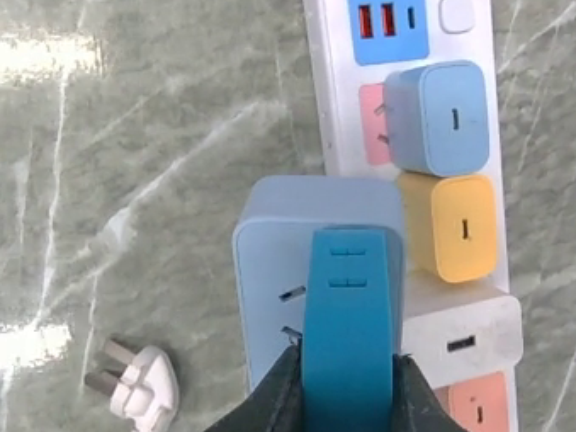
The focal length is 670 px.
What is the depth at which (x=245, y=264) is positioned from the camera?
0.534 ft

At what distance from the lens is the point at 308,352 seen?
0.118 metres

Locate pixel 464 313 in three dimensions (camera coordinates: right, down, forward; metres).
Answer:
(0.068, 0.037, 0.248)

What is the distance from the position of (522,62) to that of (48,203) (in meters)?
0.232

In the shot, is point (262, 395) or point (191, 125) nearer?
point (262, 395)

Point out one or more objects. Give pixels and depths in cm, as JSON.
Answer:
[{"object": "light blue strip", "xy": [289, 240], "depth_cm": 15.7}, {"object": "darker blue plug", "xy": [355, 318], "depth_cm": 12.3}, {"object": "loose white plug", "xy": [135, 388], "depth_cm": 31.2}]

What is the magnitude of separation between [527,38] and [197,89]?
16.4cm

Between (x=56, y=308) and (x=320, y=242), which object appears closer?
(x=320, y=242)

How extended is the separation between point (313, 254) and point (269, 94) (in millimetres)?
182

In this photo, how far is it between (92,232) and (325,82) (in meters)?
0.119

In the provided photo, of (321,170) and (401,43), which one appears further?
(321,170)

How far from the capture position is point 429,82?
0.248m

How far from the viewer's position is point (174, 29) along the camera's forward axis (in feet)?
0.981

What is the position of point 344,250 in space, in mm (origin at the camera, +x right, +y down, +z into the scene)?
(12, 7, 139)

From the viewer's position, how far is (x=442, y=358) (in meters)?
0.249

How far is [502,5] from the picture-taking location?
0.325 m

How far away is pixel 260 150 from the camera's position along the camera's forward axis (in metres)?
0.312

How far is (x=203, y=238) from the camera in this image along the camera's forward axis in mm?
312
